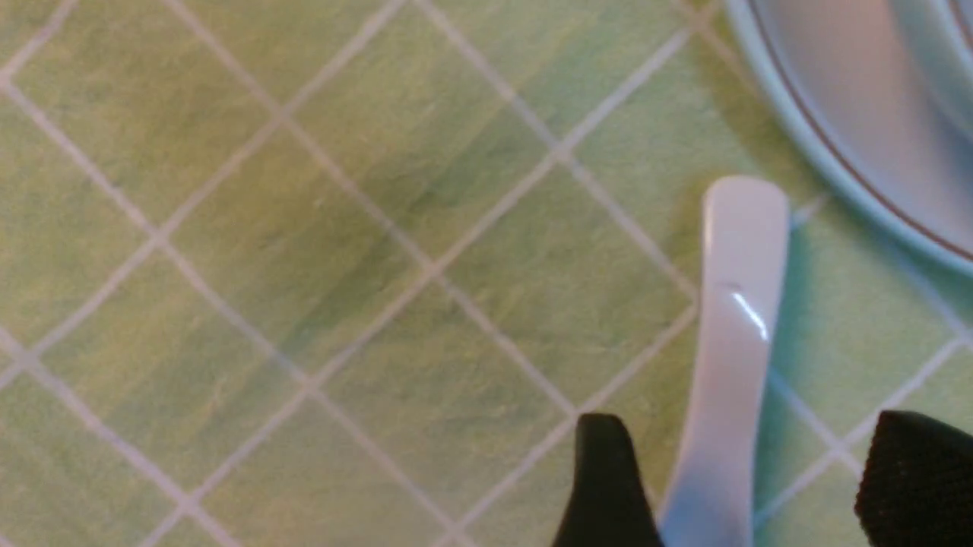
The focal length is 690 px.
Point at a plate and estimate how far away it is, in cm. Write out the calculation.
Position in the image: (866, 124)
Opposite edges: (811, 160), (924, 92)
Apparent size = √((924 − 811)² + (160 − 92)²) = 132 px
Physical size ≈ 2.5 cm
Depth = focal length × physical size ÷ apparent size = 690 × 2.5 ÷ 132 = 13.1 cm
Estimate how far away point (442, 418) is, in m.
0.155
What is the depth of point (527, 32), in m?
0.140
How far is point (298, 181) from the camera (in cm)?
14.9
